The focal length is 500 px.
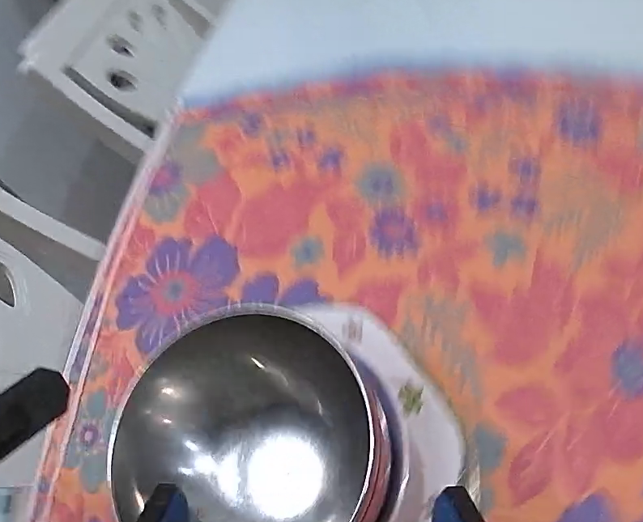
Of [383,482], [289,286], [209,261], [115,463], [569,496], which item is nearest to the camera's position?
[383,482]

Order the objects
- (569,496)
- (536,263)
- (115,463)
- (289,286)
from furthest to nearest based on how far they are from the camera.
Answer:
(289,286)
(536,263)
(569,496)
(115,463)

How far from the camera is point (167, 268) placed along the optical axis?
40.8 centimetres

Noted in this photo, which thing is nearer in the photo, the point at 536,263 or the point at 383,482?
the point at 383,482

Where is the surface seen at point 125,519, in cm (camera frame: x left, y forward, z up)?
(8.4, 17.7, -10.5)

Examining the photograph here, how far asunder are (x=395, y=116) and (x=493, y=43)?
16.0 cm

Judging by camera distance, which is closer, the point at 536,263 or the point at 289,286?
the point at 536,263

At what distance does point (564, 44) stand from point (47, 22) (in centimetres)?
59.6

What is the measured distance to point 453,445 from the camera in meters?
0.223

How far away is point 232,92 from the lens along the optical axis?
0.535 metres

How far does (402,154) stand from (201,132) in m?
0.221

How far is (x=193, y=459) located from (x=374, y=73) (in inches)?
16.16

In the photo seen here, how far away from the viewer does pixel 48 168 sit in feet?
3.479

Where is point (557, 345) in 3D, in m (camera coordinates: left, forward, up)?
(-0.147, 0.283, -0.047)

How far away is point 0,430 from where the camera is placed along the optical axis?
0.414 ft

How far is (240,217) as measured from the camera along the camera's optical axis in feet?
1.364

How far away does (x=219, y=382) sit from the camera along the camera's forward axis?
203 mm

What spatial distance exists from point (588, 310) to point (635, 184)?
0.414ft

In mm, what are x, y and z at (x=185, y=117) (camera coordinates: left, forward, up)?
(149, 534, 166)

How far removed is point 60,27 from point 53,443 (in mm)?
510

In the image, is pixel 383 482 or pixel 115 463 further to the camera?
pixel 115 463

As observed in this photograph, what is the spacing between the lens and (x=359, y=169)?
0.408m

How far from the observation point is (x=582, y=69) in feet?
1.381
